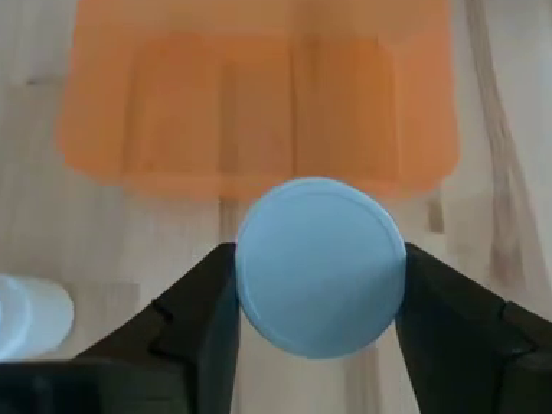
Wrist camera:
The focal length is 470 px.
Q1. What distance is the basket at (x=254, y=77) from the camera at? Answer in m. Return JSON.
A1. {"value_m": 0.294}

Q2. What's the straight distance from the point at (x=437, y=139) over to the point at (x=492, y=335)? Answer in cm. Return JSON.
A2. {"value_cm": 17.4}

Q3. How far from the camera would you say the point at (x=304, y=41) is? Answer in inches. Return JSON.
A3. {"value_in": 11.8}

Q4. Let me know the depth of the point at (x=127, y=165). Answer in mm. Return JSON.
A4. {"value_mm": 280}

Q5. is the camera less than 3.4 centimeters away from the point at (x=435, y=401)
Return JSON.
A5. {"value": false}

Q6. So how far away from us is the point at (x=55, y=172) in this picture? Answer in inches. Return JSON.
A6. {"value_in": 11.0}

